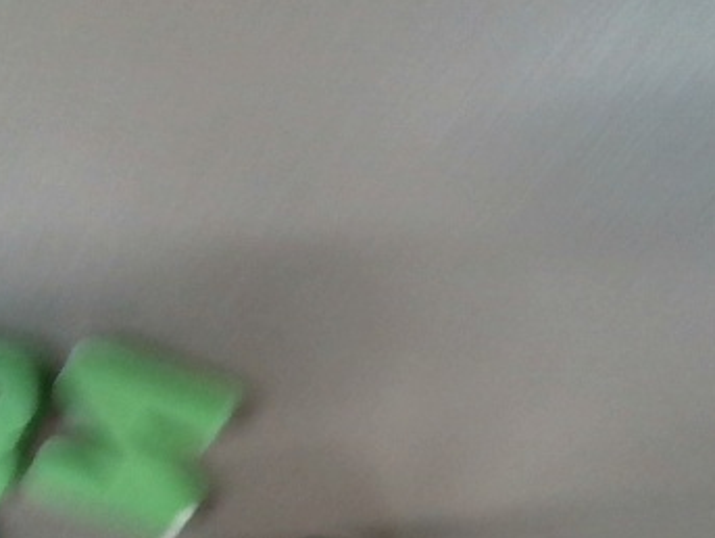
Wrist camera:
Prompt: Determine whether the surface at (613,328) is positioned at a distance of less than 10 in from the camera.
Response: yep

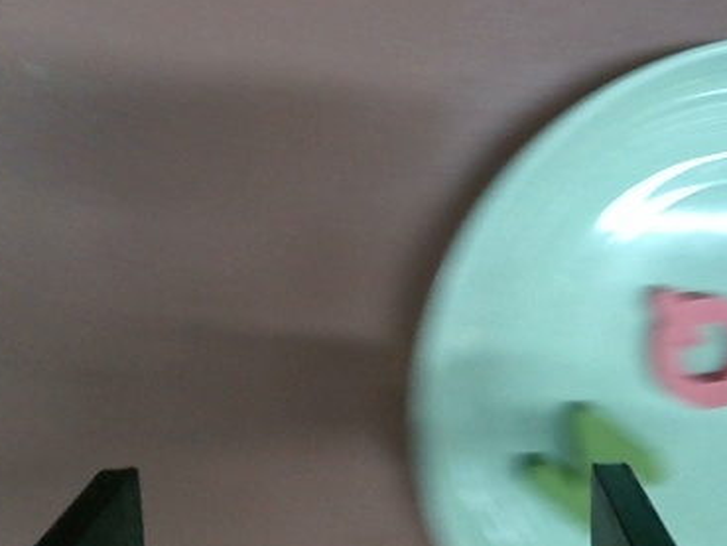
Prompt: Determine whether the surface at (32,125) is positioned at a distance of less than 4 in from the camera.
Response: nope

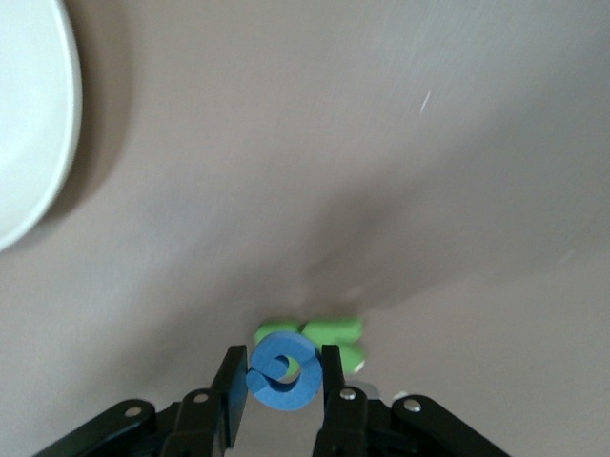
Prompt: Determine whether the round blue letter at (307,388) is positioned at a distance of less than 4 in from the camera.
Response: nope

